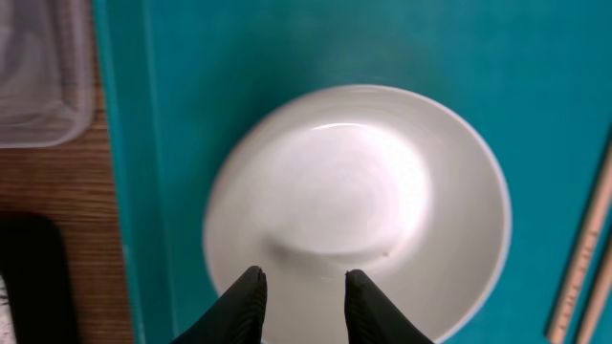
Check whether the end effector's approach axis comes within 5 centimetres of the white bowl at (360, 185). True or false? True.
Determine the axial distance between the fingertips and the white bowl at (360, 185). 6.6 centimetres.
